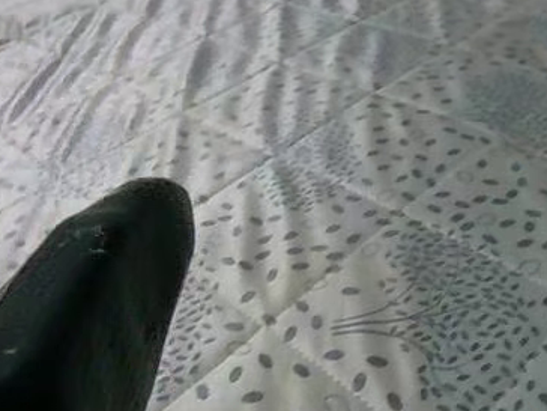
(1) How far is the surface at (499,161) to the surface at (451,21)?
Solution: 21 cm
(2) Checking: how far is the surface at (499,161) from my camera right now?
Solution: 35 cm
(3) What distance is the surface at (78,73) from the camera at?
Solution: 54 cm
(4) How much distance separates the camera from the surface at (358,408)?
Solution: 24 cm
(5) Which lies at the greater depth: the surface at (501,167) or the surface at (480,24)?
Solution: the surface at (480,24)
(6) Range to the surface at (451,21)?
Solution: 51 cm
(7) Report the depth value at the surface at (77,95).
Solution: 51 cm
